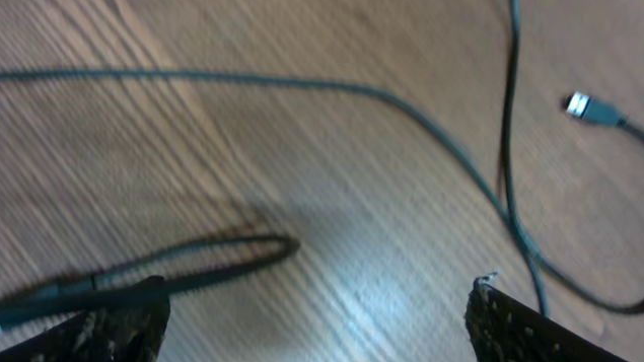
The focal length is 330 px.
(1) Which is further into the scene, pixel (148, 296) or pixel (384, 22)?
a) pixel (384, 22) b) pixel (148, 296)
Solution: a
(2) How much further away from here is pixel (631, 54) than pixel (515, 179)?
a) 45 millimeters b) 67 millimeters c) 99 millimeters
Solution: a
(3) Checking: how far is pixel (254, 133) from my camera right now?
a) 267 millimeters b) 188 millimeters c) 133 millimeters
Solution: b
(4) Give me the depth of pixel (268, 214).
a) 183 millimeters b) 106 millimeters
Solution: a
(5) How far apart are pixel (148, 296) and pixel (631, 54) in real space, point to point?
a) 754 millimeters b) 377 millimeters
Solution: b
(6) Let me know the depth of pixel (188, 245).
a) 333 millimeters b) 171 millimeters
Solution: b
